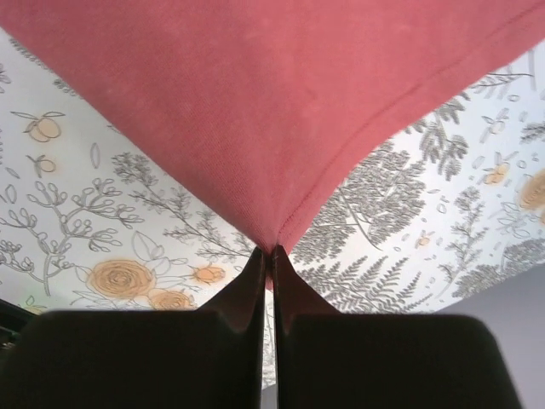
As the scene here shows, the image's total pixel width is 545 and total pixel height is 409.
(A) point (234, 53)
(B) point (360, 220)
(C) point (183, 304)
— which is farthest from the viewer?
(C) point (183, 304)

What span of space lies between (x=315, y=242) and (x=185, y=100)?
0.129 meters

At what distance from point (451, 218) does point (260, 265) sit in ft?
0.612

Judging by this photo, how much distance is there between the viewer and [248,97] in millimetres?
149

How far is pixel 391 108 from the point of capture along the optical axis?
0.574 ft

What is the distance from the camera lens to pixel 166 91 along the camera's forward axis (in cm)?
14.3

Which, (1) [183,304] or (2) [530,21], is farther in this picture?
(1) [183,304]

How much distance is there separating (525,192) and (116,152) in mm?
273

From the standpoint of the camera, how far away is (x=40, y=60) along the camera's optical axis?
130 millimetres

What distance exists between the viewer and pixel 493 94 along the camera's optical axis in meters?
0.181

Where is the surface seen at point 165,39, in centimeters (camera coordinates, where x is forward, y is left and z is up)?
(13.1, 4.2, 6.7)

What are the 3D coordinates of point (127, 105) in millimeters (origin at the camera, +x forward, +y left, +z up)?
(145, 64, 45)

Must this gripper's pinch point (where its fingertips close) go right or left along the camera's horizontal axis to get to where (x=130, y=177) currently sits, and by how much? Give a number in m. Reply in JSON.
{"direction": "left", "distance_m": 0.071}

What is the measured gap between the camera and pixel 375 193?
0.212m

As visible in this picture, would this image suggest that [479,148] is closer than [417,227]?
Yes

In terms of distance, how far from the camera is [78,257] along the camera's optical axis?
19.7 cm

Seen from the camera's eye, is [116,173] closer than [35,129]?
No

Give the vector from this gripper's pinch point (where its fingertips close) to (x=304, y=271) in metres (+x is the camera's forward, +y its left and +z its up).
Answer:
(0.099, -0.025, -0.027)

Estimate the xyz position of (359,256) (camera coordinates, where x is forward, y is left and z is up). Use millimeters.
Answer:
(250, -65, -36)

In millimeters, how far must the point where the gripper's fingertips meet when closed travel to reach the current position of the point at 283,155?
51

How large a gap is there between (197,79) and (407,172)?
0.135m

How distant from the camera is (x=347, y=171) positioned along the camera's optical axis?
0.640 feet

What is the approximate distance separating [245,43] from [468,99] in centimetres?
12.6

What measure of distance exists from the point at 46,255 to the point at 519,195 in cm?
31.7

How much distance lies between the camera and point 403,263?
10.51 inches

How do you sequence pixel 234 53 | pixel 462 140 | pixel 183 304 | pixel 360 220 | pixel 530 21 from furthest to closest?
pixel 183 304 → pixel 360 220 → pixel 462 140 → pixel 530 21 → pixel 234 53

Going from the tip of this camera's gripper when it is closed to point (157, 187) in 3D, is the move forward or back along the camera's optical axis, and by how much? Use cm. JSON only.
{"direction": "forward", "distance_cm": 2.9}
